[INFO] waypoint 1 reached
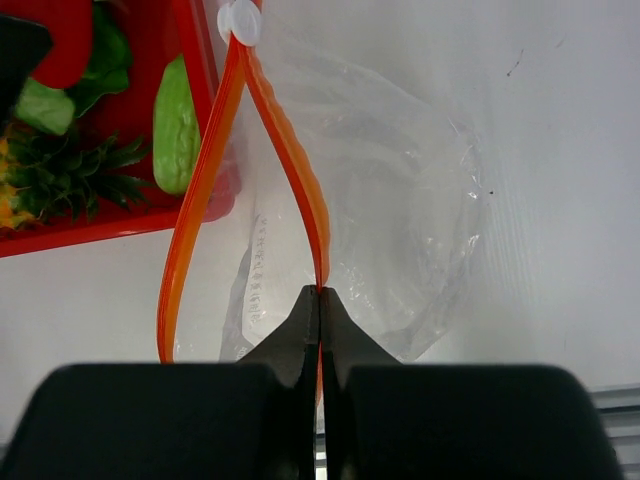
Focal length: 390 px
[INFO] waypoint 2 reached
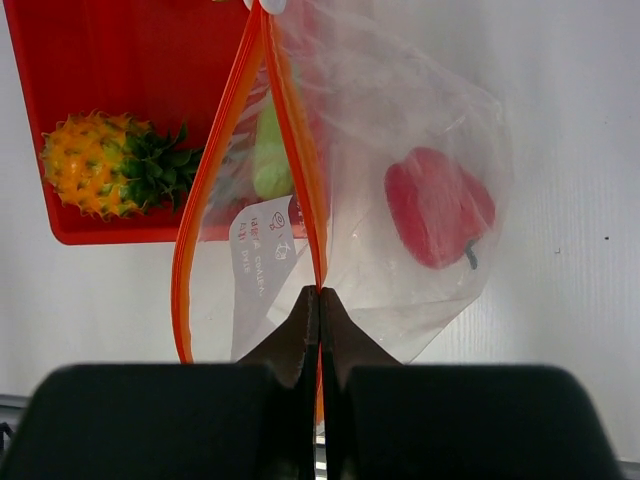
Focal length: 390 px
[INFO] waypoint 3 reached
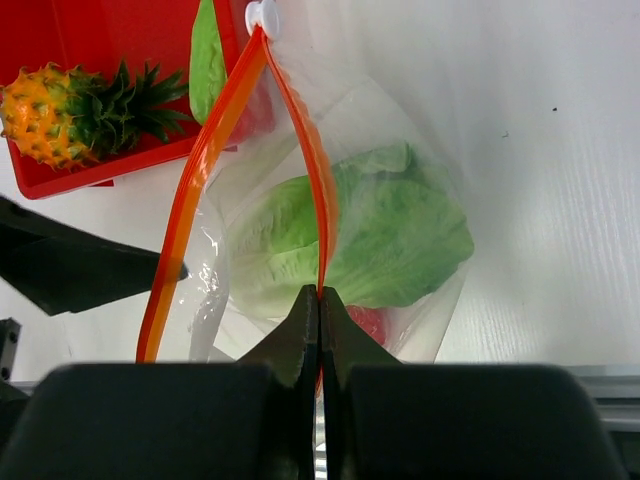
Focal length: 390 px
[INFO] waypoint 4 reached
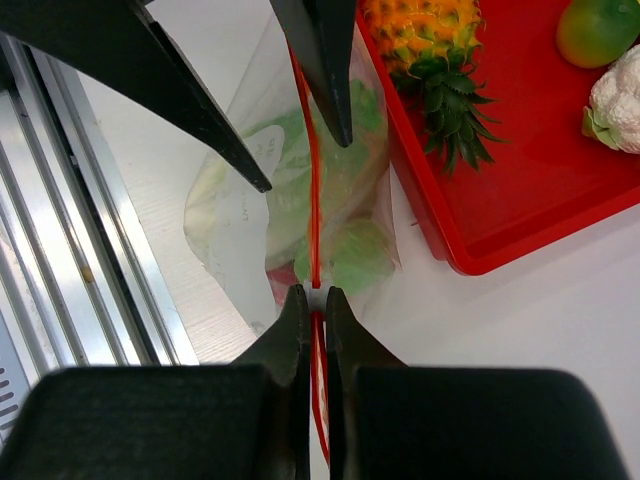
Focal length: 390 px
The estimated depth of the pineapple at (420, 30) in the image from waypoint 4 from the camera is 31.4 cm.
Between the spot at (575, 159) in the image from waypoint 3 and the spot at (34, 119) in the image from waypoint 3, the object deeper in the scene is the spot at (34, 119) in the image from waypoint 3.
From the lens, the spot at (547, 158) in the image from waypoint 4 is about 41.2 cm away.
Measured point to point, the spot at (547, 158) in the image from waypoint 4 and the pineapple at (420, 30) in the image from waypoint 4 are 20.4 cm apart.
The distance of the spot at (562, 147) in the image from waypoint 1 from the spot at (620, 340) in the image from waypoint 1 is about 18.5 cm.
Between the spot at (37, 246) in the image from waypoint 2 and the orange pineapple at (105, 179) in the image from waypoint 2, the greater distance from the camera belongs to the spot at (37, 246) in the image from waypoint 2.
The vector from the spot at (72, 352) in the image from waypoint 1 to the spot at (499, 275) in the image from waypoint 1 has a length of 46.8 cm.
